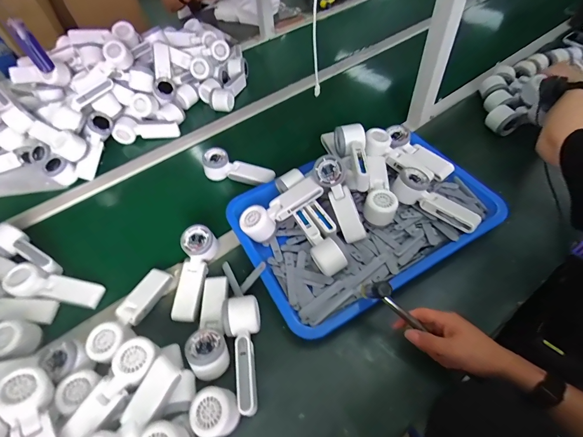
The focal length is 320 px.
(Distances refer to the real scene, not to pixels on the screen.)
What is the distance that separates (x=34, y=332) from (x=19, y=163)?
525 mm

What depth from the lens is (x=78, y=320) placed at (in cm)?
59.9

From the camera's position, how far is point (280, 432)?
0.458 m

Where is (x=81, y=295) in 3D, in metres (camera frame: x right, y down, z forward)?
(-0.383, 0.140, 0.583)

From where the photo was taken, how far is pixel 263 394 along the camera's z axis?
19.02 inches

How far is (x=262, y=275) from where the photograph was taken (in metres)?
0.557

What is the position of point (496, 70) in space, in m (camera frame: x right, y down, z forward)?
(0.551, -0.399, 0.862)

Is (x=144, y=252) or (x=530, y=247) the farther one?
(x=144, y=252)

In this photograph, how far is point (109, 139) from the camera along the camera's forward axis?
85.6 centimetres

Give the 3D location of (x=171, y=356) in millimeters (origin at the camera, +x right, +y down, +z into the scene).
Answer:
(-188, 217, 502)

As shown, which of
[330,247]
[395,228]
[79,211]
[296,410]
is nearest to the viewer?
[296,410]

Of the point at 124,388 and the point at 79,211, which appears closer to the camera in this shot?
the point at 124,388

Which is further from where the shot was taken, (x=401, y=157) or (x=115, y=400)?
(x=401, y=157)

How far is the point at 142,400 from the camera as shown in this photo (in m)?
0.421

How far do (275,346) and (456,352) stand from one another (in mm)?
266

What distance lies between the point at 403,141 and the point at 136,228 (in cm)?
78.7

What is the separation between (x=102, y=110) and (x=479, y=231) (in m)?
0.940

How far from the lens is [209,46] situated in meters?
1.015

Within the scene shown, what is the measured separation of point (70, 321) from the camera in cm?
59.4

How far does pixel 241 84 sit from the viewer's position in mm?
1001

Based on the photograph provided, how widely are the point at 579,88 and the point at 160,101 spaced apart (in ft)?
3.200

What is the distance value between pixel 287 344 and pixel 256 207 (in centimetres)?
25.0

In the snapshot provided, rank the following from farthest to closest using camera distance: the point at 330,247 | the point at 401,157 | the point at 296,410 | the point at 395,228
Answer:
the point at 401,157 → the point at 395,228 → the point at 330,247 → the point at 296,410
